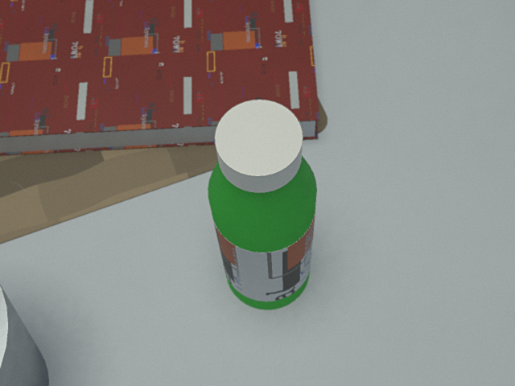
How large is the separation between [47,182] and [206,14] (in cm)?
13.0

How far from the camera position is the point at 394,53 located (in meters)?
0.425

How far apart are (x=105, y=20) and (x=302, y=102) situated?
12.5cm

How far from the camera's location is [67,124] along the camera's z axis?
0.387 meters

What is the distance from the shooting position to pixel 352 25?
43.5 centimetres

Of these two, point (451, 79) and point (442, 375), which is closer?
point (442, 375)

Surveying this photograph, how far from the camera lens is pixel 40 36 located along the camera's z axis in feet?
1.352

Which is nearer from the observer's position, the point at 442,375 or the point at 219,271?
the point at 442,375

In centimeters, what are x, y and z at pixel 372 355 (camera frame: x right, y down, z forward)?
(5.5, 7.9, 35.0)

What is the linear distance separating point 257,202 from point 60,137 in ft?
0.562

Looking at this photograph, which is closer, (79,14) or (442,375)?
(442,375)

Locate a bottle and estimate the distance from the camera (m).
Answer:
(263,204), 0.262 m

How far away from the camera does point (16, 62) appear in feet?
1.329

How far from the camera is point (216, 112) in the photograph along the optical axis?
386mm

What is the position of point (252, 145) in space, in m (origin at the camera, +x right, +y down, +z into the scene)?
(-0.002, -0.016, 0.247)

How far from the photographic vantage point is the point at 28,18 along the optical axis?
41.8 cm

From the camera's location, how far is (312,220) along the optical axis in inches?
11.58

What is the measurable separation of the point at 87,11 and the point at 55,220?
124mm
